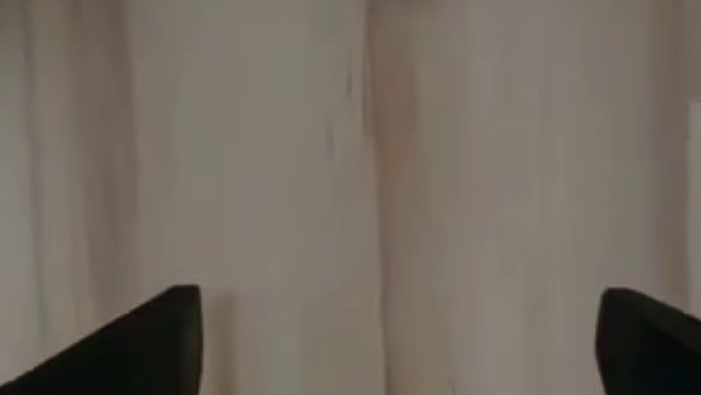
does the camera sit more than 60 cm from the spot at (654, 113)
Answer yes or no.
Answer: No
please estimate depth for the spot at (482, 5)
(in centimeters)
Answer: 34.7 cm
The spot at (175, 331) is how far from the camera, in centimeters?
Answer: 9.0 cm
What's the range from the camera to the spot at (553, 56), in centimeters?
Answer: 34.6 cm
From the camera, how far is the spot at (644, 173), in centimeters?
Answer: 34.7 cm
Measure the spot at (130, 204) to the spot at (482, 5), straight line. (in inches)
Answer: 7.4 in
